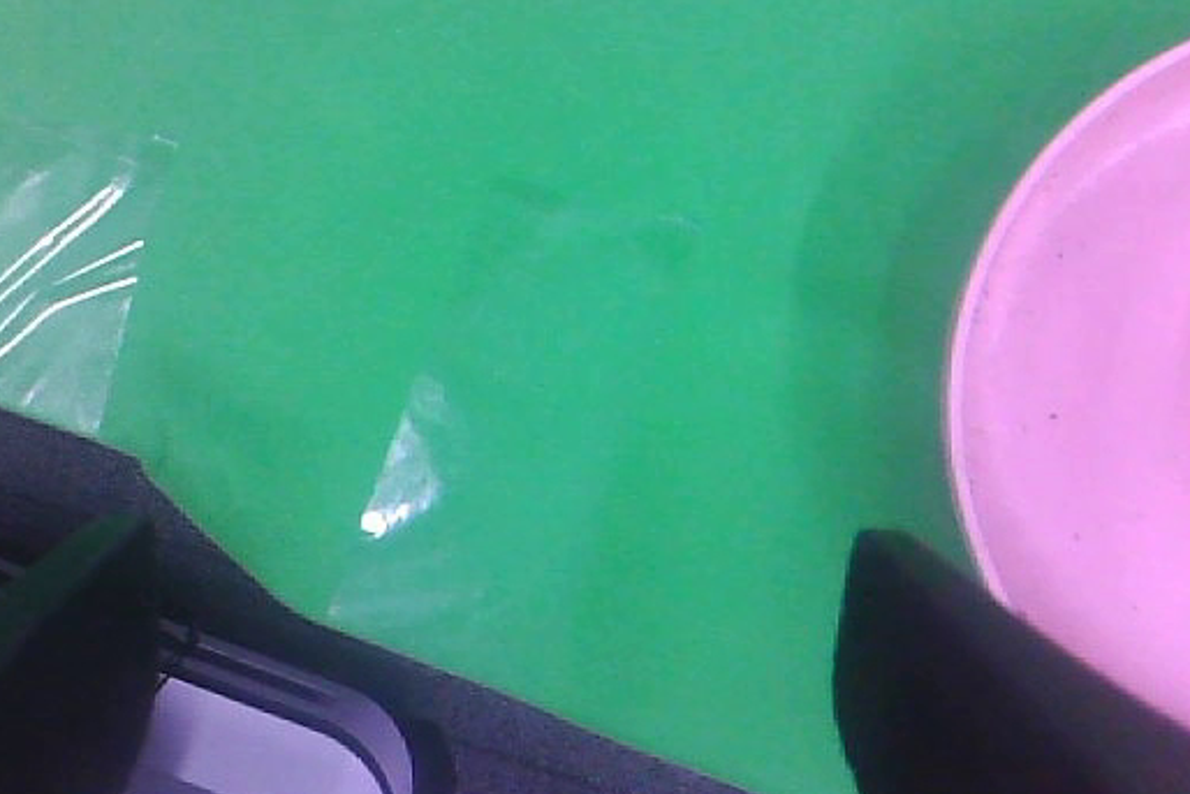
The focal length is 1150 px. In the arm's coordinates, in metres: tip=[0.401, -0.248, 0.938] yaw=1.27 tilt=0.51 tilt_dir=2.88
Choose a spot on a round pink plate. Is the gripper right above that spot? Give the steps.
Round pink plate: pixel (1121, 394)
Going straight down, the gripper lands at: (506, 524)
Gap right in the picture ≈ 0.148 m
Gap up in the picture ≈ 0.033 m
Picture right, in the arm's axes = (cos(yaw), sin(yaw)) = (cos(1.27), sin(1.27)) = (0.296, 0.955)
Picture up, in the arm's axes = (-sin(yaw), cos(yaw)) = (-0.955, 0.296)
Move = gap right · picture right + gap up · picture up = 0.148 · (0.296, 0.955) + 0.033 · (-0.955, 0.296) = (0.012, 0.151) m
Target = tip + move = (0.401, -0.248) + (0.012, 0.151) = (0.413, -0.097) m
Distance to move = √(0.012² + 0.151²) = 0.151 m
Lined up (within 0.02 m)? 0.151 ≥ 0.02, so no
